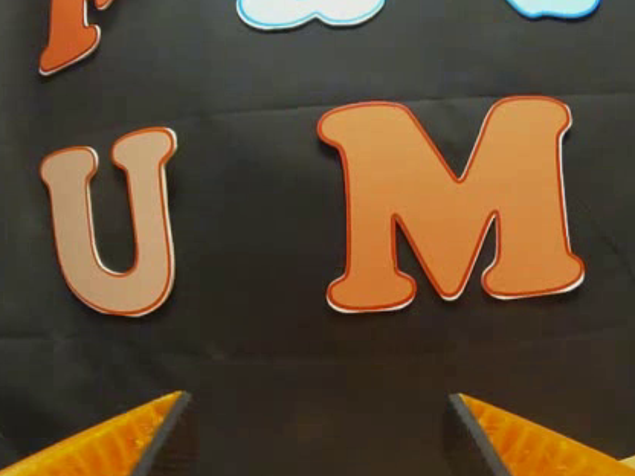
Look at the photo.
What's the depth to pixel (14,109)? 79.1 centimeters
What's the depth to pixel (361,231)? 69.7 centimeters
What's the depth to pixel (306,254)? 71.1 centimeters
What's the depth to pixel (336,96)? 71.6 centimeters
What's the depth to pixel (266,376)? 71.6 centimeters
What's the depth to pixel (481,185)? 67.8 centimeters
